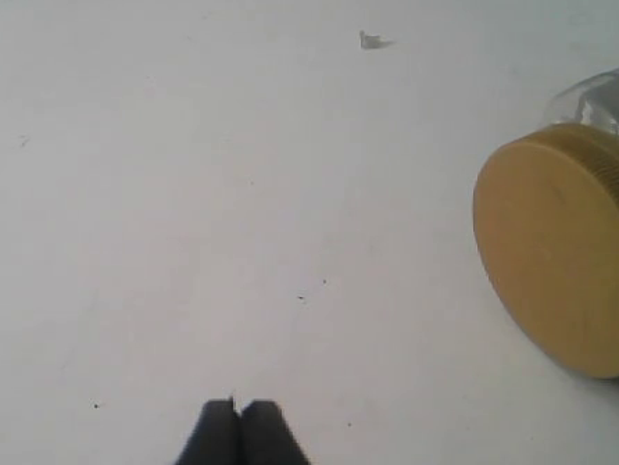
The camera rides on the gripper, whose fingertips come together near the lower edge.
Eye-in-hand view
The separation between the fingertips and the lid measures 6 in.
